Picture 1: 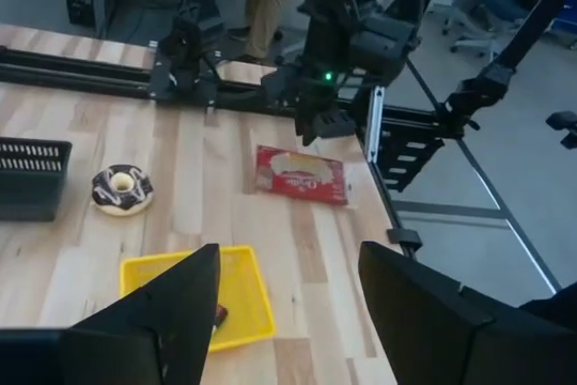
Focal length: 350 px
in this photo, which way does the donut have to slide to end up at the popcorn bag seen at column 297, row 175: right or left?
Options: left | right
right

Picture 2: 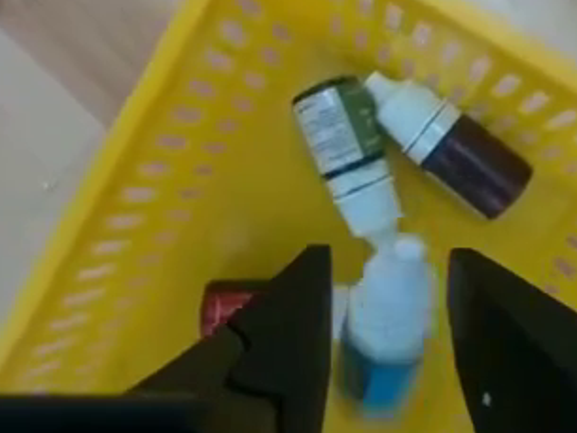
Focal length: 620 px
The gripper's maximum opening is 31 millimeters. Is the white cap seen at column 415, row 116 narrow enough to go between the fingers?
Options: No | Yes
Yes

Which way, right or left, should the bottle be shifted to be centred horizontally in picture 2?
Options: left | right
left

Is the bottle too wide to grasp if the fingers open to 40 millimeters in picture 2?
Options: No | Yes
No

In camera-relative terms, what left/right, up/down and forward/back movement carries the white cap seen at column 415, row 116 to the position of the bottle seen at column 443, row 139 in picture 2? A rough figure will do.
Right by 7 millimeters / down by 6 millimeters / back by 1 millimeter

